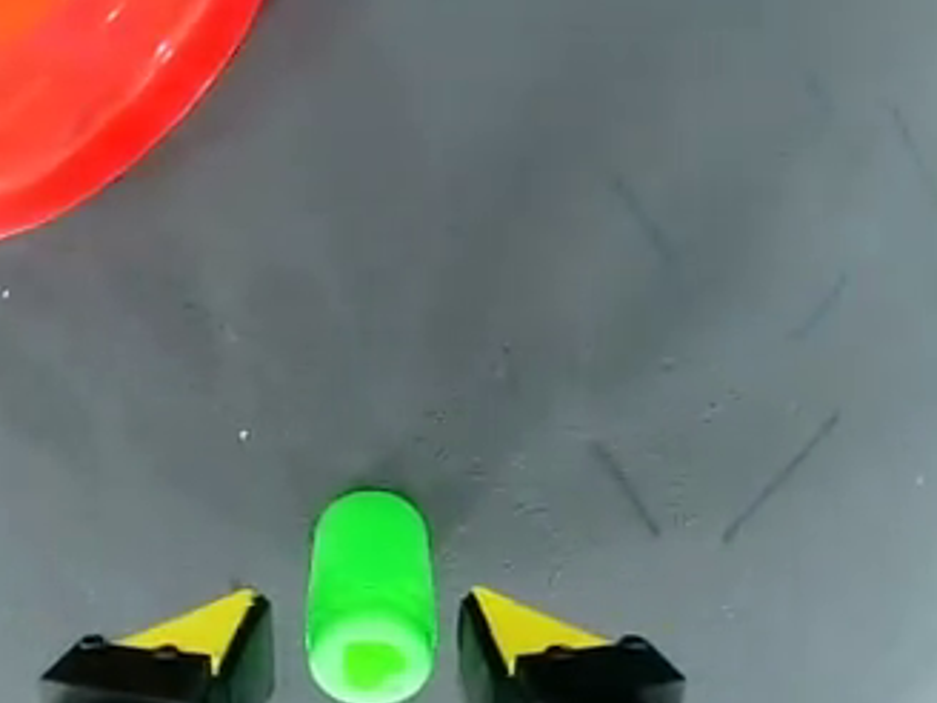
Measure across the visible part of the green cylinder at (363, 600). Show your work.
Actual size ≈ 2.3 cm
Opposite edges: (309, 600), (432, 600)
Apparent size = 432 - 309 = 123 px
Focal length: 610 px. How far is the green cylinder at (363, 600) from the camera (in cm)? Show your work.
Depth = focal length * actual size / apparent size = 610 * 2.3 / 123 = 11.4 cm
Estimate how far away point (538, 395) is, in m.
0.144
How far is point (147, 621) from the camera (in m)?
0.155
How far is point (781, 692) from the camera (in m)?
0.162
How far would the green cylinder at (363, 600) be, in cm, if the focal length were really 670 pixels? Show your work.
Depth = focal length * actual size / apparent size = 670 * 2.3 / 123 = 12.5 cm
